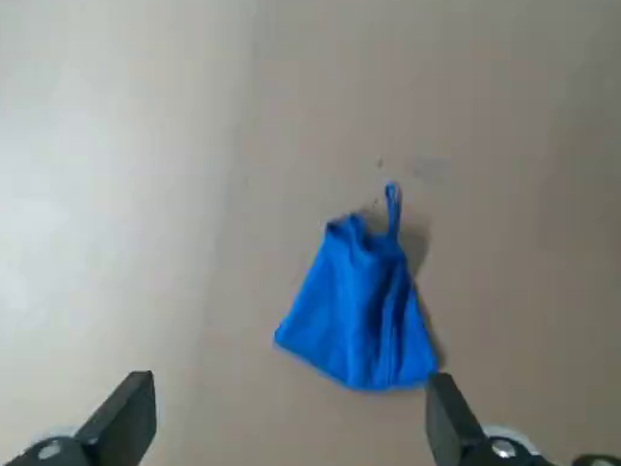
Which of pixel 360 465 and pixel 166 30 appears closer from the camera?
pixel 166 30

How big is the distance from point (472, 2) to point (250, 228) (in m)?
0.28

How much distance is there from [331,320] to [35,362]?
29.2cm

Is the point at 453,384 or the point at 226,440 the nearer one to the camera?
the point at 453,384

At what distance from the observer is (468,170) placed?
1.340 feet

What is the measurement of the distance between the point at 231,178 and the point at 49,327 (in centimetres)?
22.9

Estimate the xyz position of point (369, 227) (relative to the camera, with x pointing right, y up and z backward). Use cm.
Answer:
(5.4, 0.5, -42.0)

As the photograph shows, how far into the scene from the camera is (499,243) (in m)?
0.42

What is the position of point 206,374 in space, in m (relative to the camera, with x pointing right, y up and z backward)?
(-0.101, -0.136, -0.453)

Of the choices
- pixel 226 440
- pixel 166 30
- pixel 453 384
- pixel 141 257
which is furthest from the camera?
pixel 226 440

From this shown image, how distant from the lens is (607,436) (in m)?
0.45

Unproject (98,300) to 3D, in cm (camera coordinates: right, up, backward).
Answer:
(-20.0, -6.4, -44.2)

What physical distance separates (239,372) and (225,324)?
50mm

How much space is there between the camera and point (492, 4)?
0.38 meters

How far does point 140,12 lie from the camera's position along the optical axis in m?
0.39

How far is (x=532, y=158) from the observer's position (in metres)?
0.41

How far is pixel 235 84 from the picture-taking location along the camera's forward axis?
400mm

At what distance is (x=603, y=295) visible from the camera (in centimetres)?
42.7

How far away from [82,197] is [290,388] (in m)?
0.27

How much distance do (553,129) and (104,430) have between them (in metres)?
0.41

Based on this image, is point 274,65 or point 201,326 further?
point 201,326

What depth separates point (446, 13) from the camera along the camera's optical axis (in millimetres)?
383

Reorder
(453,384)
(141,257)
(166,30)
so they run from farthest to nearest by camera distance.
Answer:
(141,257)
(166,30)
(453,384)
